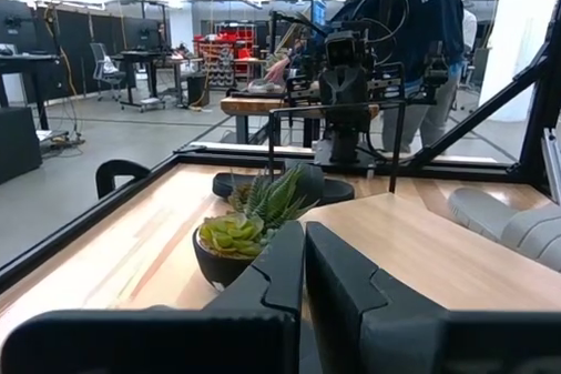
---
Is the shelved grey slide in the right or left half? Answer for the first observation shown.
Right.

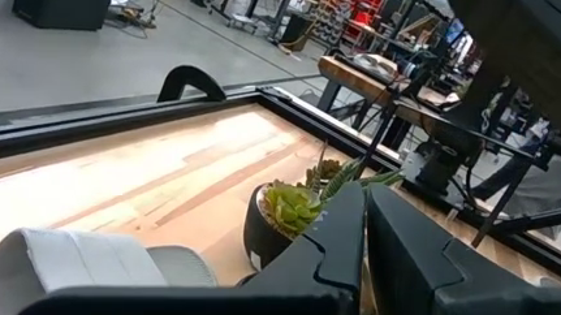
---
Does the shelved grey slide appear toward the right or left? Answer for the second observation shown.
Left.

